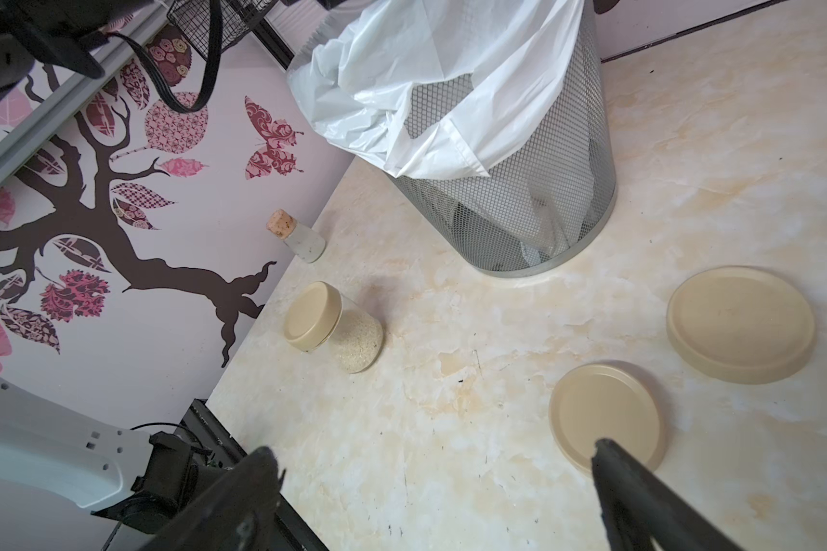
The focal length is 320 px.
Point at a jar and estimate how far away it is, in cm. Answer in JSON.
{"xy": [329, 326], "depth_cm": 39.0}
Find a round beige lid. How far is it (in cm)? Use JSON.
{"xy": [602, 404], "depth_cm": 26.8}
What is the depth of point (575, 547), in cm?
24.4
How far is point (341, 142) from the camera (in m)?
0.247
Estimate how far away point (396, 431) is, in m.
0.381
